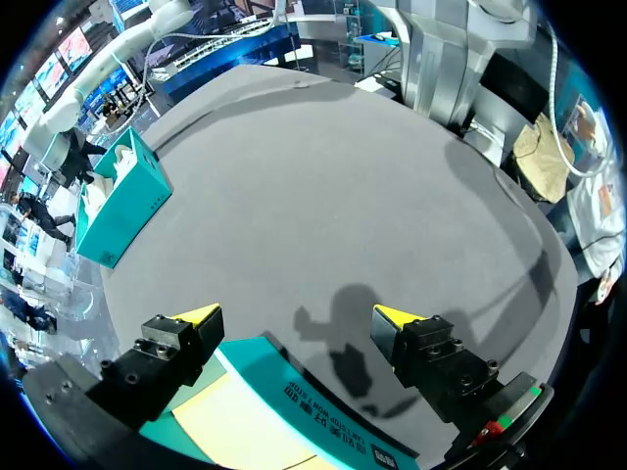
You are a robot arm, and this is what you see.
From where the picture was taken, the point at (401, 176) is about 36 cm away.
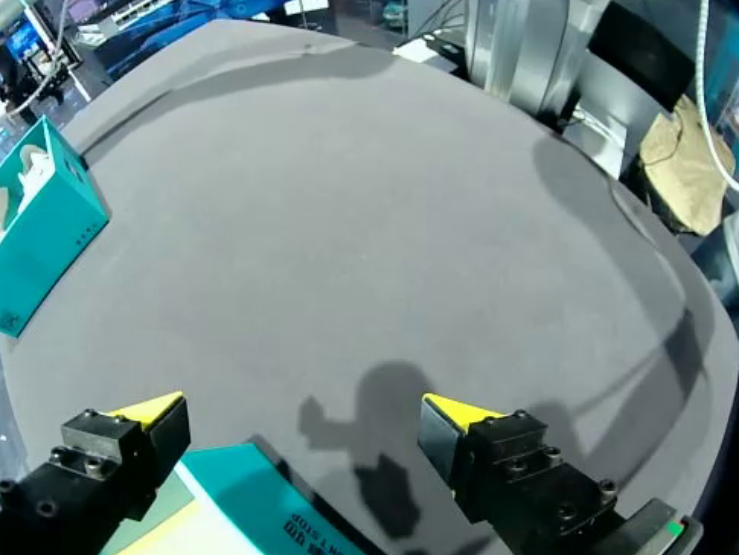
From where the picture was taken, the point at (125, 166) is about 43 cm away.
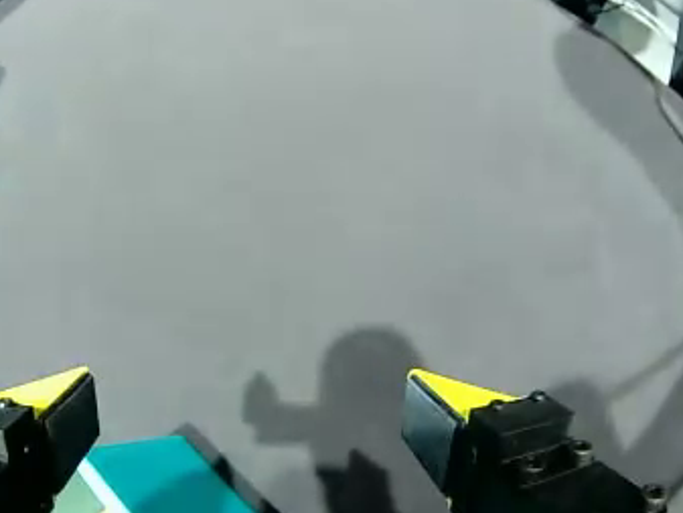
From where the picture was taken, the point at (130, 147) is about 36 cm away.
